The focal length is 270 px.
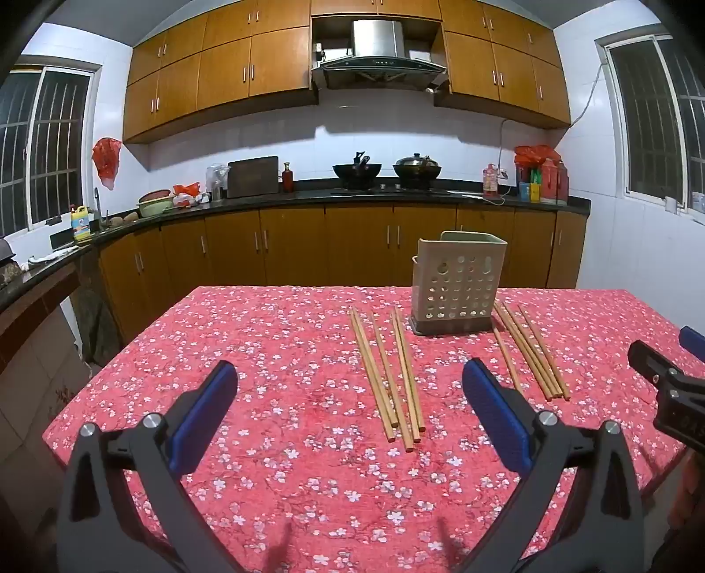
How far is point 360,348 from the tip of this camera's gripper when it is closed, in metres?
0.228

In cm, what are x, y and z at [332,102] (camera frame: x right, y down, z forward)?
(-13.9, -138.0, 167.1)

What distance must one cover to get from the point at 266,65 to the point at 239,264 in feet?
4.399

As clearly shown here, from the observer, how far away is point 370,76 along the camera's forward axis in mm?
1390

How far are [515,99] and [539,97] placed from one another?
0.886ft

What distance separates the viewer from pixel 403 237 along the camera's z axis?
149.2 centimetres

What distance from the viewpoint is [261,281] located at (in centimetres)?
159.2

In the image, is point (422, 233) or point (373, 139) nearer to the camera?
point (422, 233)

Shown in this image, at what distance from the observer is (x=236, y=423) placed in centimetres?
23.2

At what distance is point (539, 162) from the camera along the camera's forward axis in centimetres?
154.1

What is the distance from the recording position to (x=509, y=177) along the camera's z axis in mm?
1842

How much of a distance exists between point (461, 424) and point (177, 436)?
250 mm

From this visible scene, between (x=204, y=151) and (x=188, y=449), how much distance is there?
7.766 ft

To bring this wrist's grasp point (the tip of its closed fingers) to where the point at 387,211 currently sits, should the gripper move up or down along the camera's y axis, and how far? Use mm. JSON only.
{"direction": "up", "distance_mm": 450}

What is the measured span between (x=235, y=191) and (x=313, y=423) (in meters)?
2.001

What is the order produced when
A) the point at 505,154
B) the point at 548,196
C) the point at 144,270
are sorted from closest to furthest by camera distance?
the point at 144,270 < the point at 548,196 < the point at 505,154

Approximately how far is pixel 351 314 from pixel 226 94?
5.855 feet

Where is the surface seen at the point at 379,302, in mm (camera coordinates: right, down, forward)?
(51, 26, 492)

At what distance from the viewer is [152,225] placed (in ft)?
4.481

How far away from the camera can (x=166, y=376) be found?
0.930 ft

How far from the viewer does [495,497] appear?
14.6 cm

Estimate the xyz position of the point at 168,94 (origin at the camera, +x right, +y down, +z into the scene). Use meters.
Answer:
(-1.346, -1.423, 1.259)

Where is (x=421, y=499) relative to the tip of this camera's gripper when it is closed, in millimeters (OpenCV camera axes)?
(55, 131, 29)

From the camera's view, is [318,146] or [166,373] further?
[318,146]

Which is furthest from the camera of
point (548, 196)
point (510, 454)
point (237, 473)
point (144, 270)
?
point (548, 196)

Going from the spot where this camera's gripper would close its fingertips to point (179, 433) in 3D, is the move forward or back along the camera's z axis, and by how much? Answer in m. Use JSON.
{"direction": "back", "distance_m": 0.069}
